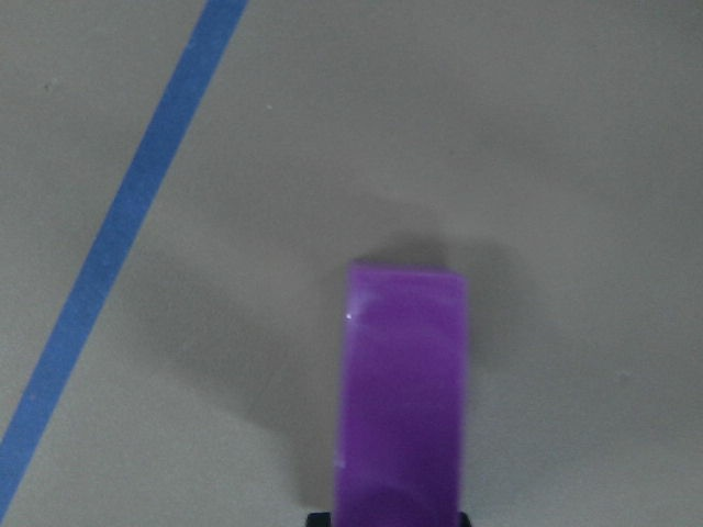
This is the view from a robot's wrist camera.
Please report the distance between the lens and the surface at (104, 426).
Depth: 6.1 in.
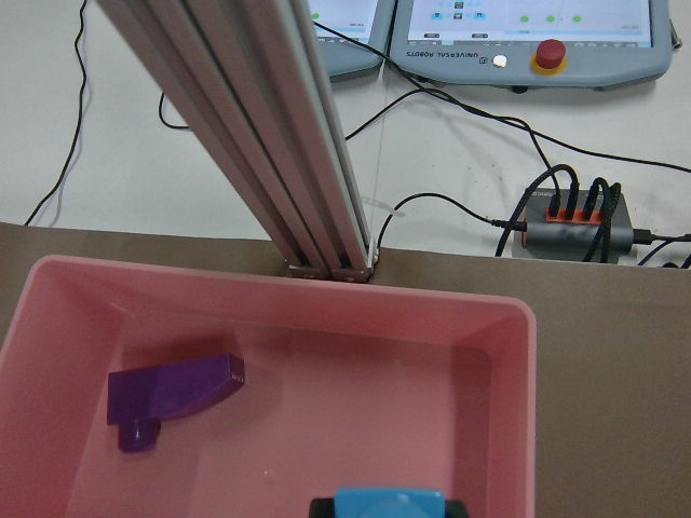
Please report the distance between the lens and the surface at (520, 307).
Depth: 10.9 in.
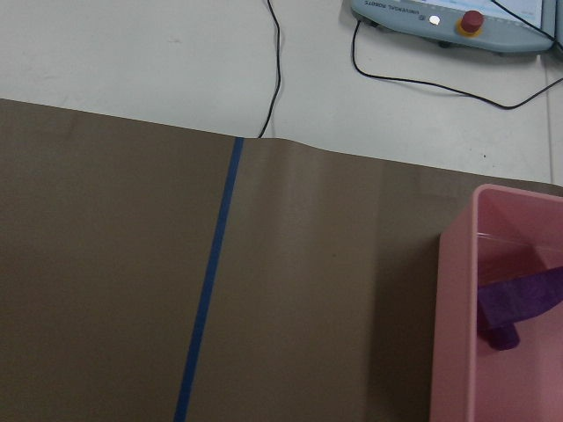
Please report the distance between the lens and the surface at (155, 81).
Depth: 23.9 in.
